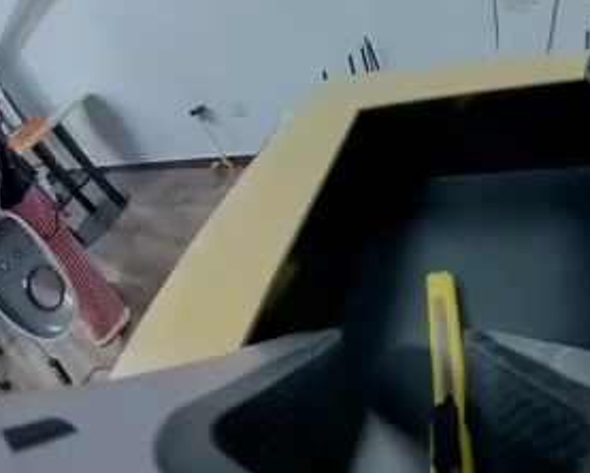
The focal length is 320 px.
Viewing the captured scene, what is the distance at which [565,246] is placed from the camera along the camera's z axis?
112 millimetres

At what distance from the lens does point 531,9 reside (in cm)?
48.5

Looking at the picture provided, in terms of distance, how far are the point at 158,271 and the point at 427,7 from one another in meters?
1.669

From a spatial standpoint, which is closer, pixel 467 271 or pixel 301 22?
pixel 467 271

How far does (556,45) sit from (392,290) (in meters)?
0.768

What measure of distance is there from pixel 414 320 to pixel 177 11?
5.115ft

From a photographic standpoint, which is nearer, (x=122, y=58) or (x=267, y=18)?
(x=267, y=18)

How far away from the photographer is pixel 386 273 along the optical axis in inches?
6.16

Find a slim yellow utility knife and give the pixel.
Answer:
[441,386]

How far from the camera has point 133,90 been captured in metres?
1.815

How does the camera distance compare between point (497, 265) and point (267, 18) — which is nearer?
point (497, 265)

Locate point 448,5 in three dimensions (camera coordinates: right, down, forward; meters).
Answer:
(0.365, -0.598, 0.627)

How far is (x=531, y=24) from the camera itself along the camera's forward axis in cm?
51.0

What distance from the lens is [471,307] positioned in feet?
0.410

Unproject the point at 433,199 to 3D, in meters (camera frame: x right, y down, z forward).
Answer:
(0.076, -0.020, 0.166)

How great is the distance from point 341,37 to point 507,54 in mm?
564

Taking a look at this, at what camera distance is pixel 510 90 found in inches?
4.46

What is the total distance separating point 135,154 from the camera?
2.433m
